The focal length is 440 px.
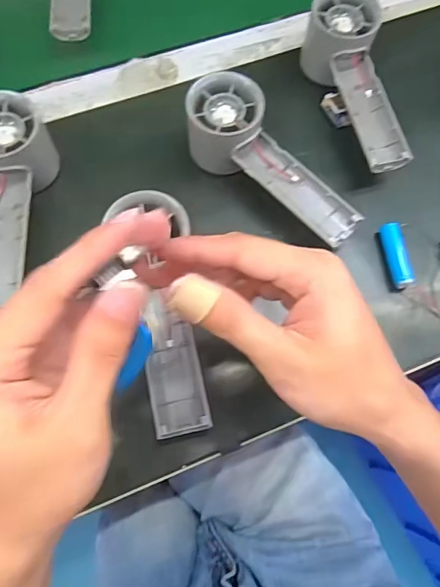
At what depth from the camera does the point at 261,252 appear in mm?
199

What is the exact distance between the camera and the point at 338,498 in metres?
0.412

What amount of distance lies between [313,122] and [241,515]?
1.179 feet

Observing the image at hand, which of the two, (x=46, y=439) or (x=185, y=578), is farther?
(x=185, y=578)

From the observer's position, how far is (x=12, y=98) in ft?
1.027

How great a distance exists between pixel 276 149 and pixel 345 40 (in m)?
0.109

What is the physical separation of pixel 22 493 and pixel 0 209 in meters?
0.227

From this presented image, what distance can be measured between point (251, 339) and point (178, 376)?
10.9cm

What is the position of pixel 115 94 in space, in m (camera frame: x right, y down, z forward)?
(-0.094, -0.178, 0.388)

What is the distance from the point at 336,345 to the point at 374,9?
1.027 feet

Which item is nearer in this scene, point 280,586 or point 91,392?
point 91,392

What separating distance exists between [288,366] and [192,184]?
0.789ft

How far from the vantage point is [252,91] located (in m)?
0.328

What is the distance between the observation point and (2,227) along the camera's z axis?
0.321 metres

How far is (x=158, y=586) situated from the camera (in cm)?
39.7

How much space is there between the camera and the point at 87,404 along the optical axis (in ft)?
0.542

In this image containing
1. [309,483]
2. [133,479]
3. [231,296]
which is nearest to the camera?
[231,296]

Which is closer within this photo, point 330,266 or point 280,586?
point 330,266

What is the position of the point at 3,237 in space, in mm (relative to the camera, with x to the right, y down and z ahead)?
(-159, -41, 319)

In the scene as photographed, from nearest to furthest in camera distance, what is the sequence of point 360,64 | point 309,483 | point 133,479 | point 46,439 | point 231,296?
1. point 46,439
2. point 231,296
3. point 133,479
4. point 360,64
5. point 309,483

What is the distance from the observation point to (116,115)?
386 millimetres

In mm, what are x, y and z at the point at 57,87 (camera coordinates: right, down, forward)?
(-145, -184, 384)

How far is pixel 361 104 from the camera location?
1.201 feet
